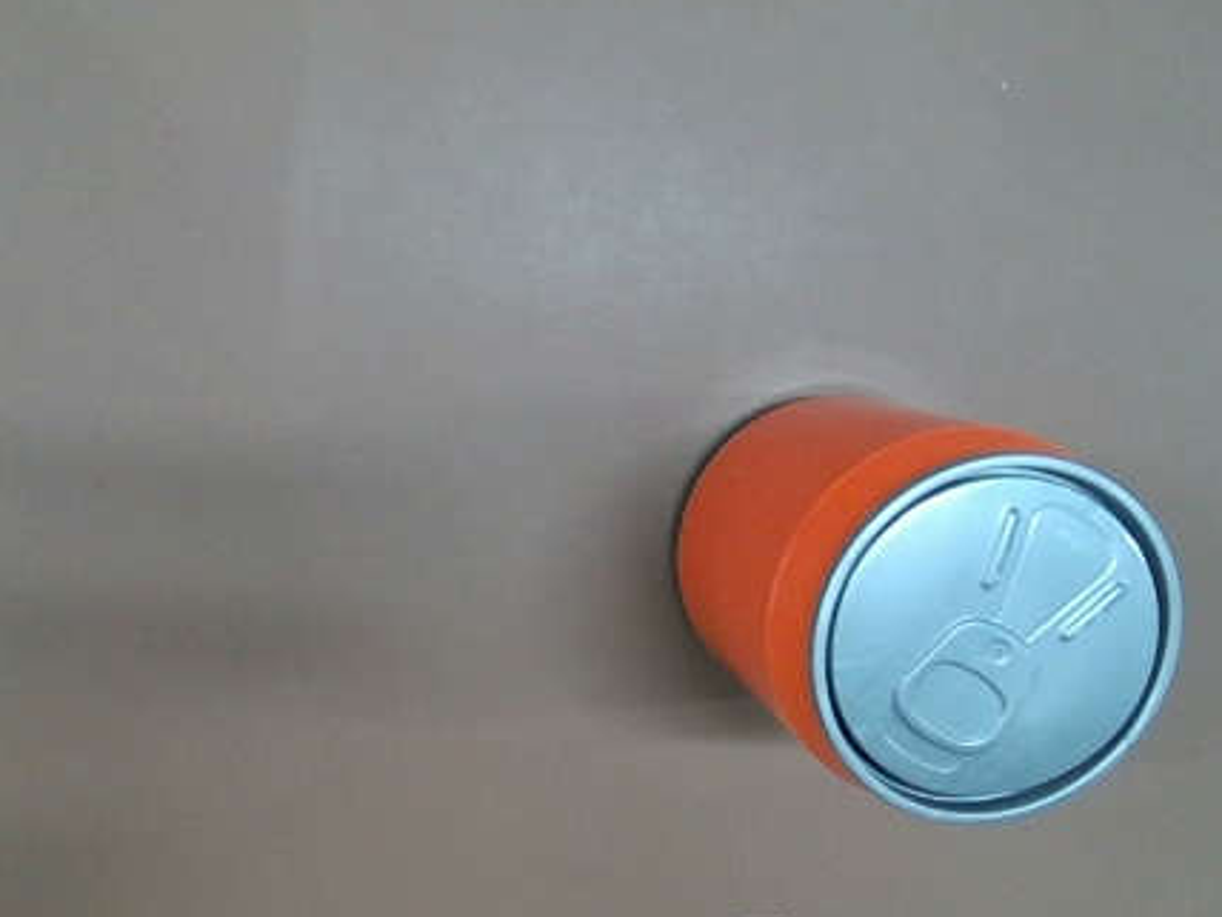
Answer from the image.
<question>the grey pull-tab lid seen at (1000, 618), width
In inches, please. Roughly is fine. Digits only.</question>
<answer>6</answer>
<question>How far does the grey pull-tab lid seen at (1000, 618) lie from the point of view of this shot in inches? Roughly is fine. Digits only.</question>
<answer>18</answer>
